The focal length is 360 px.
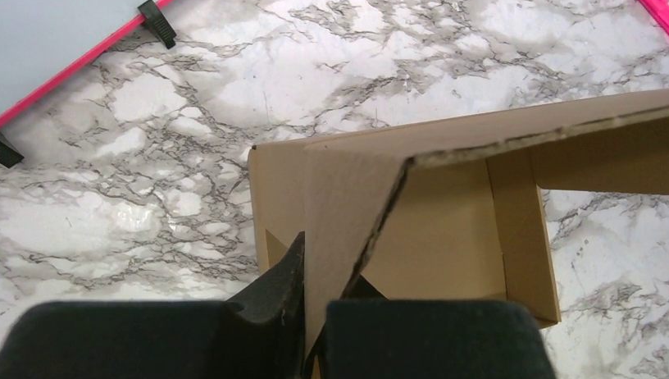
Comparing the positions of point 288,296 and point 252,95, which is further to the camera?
point 252,95

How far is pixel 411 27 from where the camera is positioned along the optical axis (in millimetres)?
384

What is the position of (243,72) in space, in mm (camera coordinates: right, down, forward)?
(-84, -109, 331)

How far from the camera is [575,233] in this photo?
415mm

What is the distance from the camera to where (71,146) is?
0.288 m

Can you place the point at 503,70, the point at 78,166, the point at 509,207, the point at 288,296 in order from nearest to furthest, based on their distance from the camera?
the point at 288,296
the point at 78,166
the point at 509,207
the point at 503,70

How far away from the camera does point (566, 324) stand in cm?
40.0

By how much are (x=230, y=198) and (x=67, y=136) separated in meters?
0.138

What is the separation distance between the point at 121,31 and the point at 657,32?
2.148ft

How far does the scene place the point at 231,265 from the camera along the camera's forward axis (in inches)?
12.27

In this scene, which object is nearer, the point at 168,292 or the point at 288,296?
the point at 288,296

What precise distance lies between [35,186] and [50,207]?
19 mm

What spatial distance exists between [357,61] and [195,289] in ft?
0.870

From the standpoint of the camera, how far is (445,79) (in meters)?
0.389

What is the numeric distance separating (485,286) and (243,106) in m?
0.306

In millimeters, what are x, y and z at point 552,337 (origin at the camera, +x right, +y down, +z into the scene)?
(245, 167, 393)

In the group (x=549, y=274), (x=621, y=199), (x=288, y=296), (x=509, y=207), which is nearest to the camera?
(x=288, y=296)

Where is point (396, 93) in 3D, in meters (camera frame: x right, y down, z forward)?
(0.065, -0.100, 0.371)

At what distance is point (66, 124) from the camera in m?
0.289

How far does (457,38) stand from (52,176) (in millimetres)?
415

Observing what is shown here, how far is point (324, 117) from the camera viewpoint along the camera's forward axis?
348 mm

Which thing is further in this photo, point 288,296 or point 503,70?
point 503,70

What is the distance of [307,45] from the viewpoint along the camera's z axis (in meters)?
0.351
